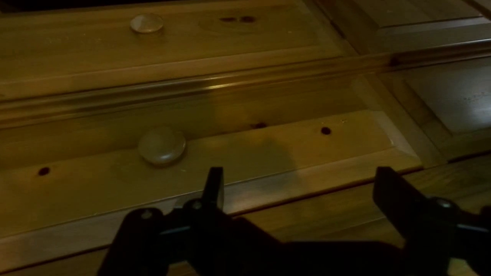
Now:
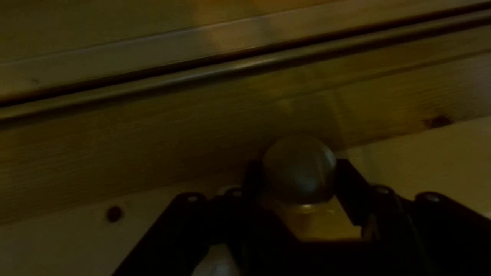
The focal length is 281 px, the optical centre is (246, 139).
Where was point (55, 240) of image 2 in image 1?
out of view
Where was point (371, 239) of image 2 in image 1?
on the gripper
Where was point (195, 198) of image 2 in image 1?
on the gripper
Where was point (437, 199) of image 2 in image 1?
on the gripper
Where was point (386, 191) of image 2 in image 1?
on the gripper
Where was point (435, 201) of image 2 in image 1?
on the gripper
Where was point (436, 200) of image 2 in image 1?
on the gripper
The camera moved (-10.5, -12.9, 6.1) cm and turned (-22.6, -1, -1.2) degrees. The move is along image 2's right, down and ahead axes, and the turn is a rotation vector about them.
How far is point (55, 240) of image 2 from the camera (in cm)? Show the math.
Same point in image 1: out of view, so can't triangulate
Depth by eye ≈ 18.3 cm
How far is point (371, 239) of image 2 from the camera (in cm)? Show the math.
Same point in image 1: it moves with the camera, so can't triangulate
Depth by eye ≈ 10.1 cm
